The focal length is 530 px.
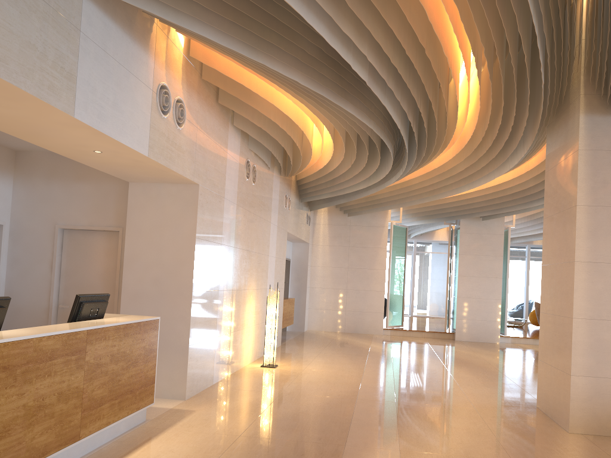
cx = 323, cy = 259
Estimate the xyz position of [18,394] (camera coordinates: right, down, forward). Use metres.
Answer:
(-1.96, 0.87, 3.40)

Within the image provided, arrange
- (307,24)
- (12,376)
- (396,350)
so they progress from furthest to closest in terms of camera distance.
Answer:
(396,350) → (307,24) → (12,376)

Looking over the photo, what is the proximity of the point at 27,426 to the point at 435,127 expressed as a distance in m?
6.98

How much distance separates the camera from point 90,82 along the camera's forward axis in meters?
4.03

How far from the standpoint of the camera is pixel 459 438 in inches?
210

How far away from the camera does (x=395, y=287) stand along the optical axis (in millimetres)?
16222

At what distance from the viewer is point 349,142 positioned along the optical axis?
34.2 ft

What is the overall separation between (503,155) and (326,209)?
322 inches

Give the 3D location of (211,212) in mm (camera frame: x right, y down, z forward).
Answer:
(-1466, -621, 6905)

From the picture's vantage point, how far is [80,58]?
12.8 ft

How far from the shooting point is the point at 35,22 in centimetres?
339

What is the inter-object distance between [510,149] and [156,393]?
6.09 metres

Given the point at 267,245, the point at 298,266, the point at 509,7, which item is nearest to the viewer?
the point at 509,7

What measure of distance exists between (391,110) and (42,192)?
458 cm

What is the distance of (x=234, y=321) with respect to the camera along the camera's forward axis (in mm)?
8196

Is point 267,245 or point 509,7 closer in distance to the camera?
point 509,7

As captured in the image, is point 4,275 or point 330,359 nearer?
point 4,275

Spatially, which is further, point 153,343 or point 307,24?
point 153,343

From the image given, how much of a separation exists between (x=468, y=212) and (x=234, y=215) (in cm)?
855

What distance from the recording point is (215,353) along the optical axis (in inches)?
289

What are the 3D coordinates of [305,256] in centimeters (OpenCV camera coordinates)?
(-53, -10, 1560)

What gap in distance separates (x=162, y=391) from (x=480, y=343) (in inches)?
422

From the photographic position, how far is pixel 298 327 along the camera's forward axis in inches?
611
